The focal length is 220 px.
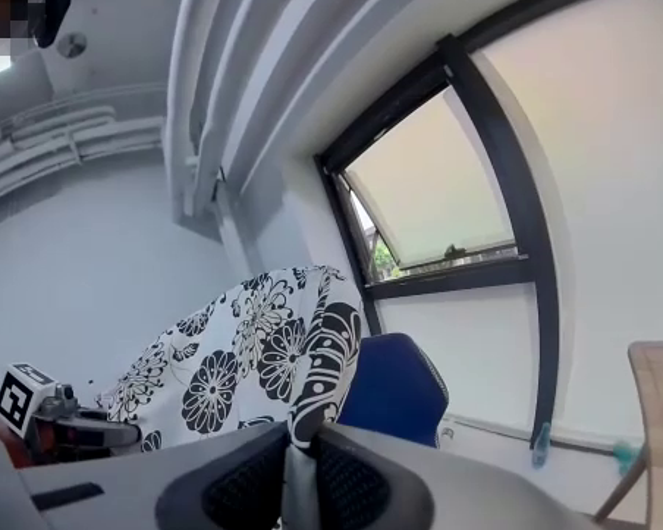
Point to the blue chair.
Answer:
(393,388)

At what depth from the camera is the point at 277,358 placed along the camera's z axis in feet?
0.46

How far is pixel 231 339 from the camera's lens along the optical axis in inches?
6.91

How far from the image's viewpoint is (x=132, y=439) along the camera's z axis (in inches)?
5.50

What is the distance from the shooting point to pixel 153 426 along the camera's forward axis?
0.510 ft

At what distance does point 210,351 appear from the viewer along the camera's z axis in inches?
7.30

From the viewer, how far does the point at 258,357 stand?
0.486 ft

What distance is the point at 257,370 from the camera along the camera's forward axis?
142 mm
